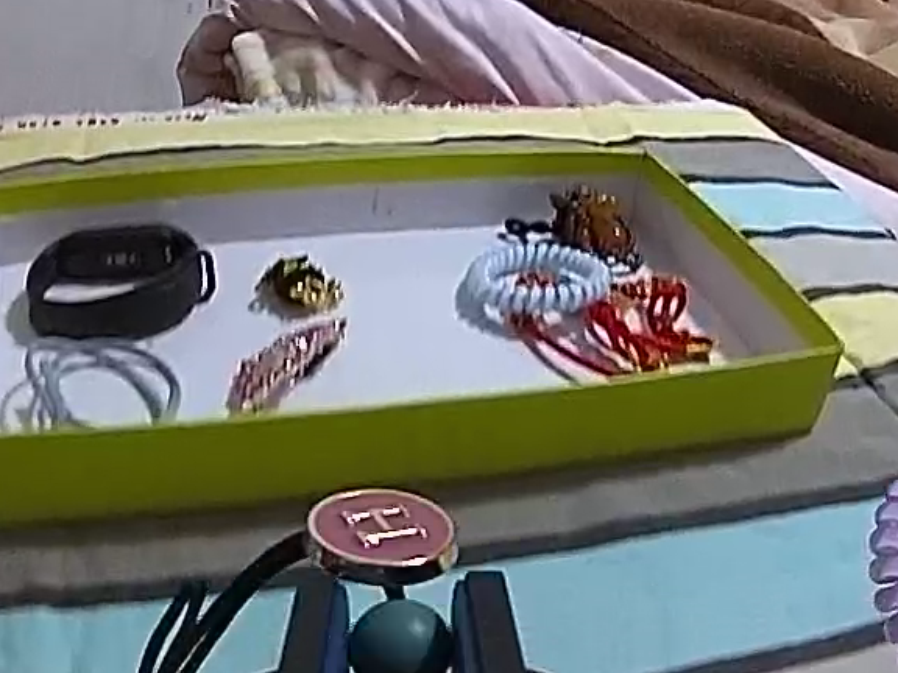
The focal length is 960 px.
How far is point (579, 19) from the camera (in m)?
0.697
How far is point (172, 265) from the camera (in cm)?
34.1
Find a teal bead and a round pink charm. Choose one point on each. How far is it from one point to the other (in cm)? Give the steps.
Teal bead: pixel (395, 644), depth ≈ 11.1 cm
Round pink charm: pixel (378, 538), depth ≈ 12.4 cm
Offset across the image ≈ 1.1 cm
Depth offset = 12.4 - 11.1 = 1.3 cm
Total distance = √(offset across the image² + depth offset²) = √(1.1² + 1.3²) = 1.7 cm
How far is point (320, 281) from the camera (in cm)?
33.1
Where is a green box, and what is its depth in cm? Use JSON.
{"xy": [395, 221], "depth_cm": 38.6}
